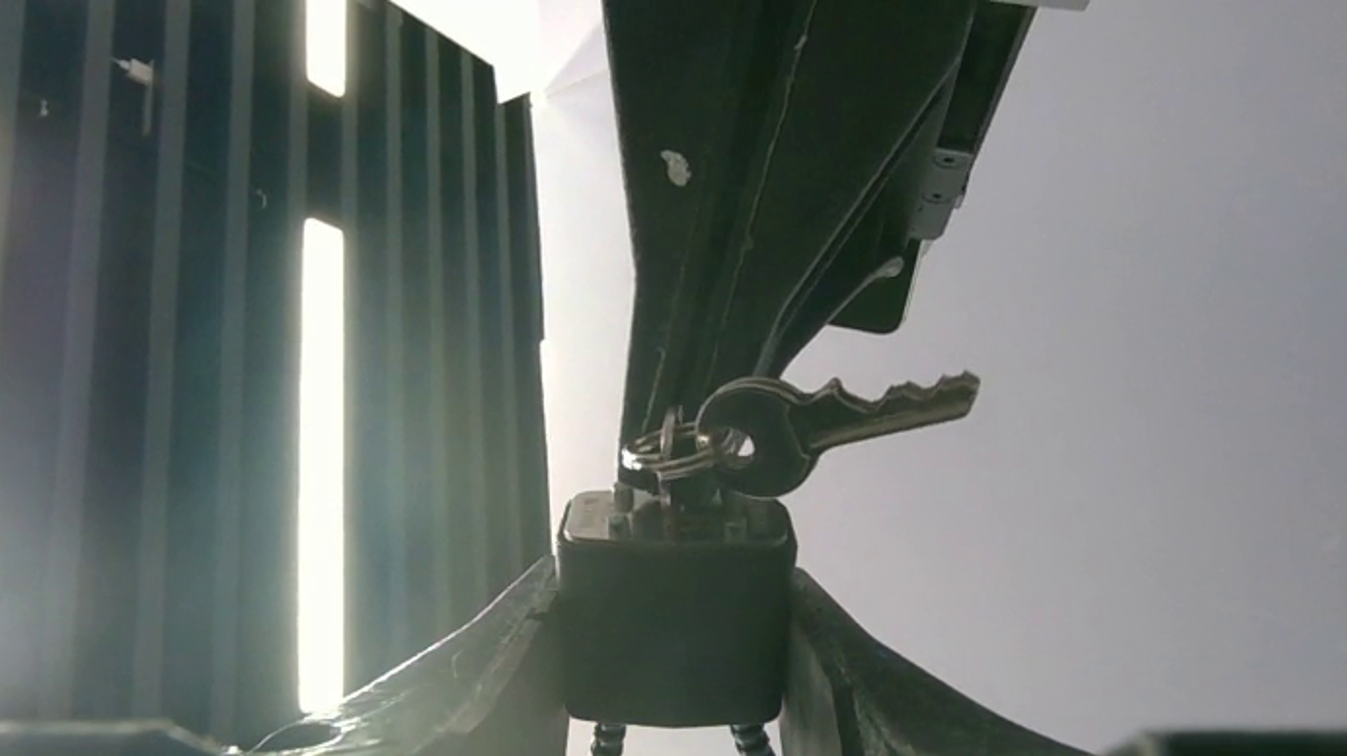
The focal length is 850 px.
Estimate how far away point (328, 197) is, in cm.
225.7
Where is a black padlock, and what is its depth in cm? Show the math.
Position in the image: (675, 575)
Endpoints: (554, 604), (788, 617)
Apparent size = √((788 - 554)² + (617 - 604)²) = 234 px
Real size ≈ 3.3 cm
Depth = focal length · real size / apparent size = 850 · 3.3 / 234 = 12.0 cm
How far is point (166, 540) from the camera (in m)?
1.815
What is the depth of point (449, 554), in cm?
246.1
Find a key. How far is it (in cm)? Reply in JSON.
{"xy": [767, 423], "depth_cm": 11.1}
